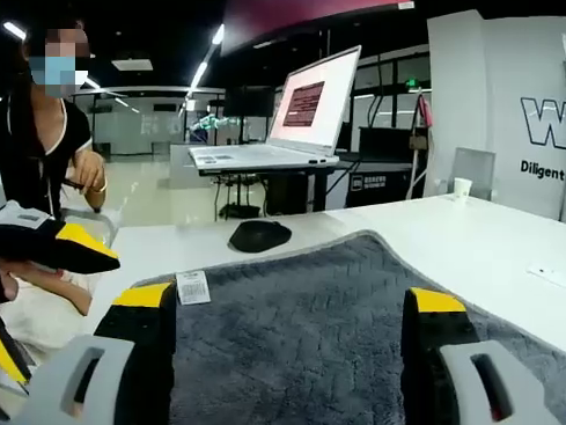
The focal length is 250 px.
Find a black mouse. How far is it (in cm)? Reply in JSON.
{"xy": [259, 234], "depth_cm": 35.8}
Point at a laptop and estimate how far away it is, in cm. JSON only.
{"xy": [293, 122], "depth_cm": 61.8}
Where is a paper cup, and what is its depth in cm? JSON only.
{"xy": [462, 188], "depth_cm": 69.5}
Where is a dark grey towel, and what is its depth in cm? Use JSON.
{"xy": [304, 342], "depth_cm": 16.9}
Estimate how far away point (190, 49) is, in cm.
385.1
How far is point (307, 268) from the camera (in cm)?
28.8
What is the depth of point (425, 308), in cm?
7.7
